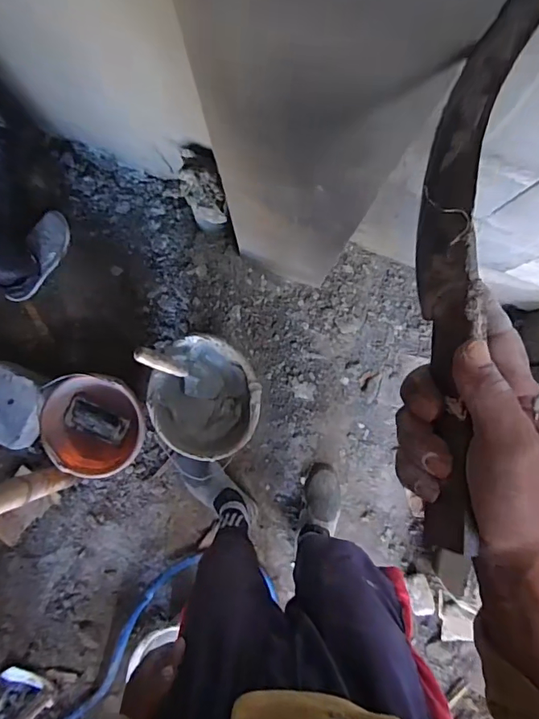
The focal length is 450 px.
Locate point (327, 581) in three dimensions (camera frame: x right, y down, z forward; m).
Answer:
(0.092, 0.351, 0.715)

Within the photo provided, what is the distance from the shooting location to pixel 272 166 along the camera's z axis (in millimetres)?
588

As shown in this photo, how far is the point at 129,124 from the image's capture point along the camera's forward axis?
40.09 inches

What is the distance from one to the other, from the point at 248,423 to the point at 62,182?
833mm

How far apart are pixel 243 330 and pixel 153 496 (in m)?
0.511

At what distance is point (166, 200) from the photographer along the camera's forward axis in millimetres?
1202

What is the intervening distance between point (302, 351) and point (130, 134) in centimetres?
67.2

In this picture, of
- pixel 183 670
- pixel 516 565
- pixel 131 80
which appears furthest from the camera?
pixel 131 80

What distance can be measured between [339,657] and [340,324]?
0.817 metres

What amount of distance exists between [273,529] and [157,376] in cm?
53.8

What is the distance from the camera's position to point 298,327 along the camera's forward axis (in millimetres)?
1225

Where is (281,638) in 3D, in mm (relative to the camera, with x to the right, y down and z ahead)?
(16, 369, 598)

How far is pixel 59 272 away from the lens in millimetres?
1227

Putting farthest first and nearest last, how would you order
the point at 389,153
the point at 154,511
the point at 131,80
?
1. the point at 154,511
2. the point at 131,80
3. the point at 389,153

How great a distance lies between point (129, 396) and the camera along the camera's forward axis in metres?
1.077

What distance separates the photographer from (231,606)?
0.681 metres

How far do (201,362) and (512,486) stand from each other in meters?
0.917

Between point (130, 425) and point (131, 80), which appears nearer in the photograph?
point (131, 80)

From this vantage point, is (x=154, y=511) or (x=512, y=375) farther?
(x=154, y=511)

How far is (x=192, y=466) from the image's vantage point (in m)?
1.179

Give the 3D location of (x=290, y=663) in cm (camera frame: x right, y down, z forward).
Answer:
(2.5, 36.9, 55.0)

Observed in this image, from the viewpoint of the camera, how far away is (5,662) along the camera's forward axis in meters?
1.182
